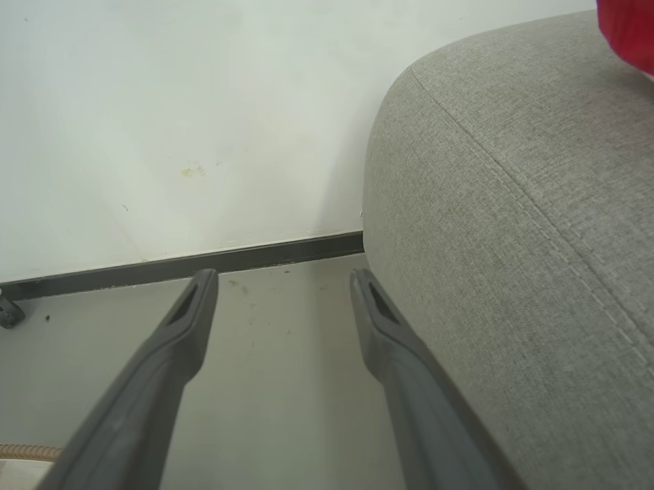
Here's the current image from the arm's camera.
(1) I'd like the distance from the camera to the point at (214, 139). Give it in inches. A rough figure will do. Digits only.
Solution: 17
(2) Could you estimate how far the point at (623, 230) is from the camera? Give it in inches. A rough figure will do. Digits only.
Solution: 5
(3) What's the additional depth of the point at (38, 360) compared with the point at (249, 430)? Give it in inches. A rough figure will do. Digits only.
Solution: 4
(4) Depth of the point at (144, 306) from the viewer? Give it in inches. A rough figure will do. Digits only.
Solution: 22
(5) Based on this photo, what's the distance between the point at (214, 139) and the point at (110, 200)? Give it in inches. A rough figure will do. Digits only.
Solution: 8
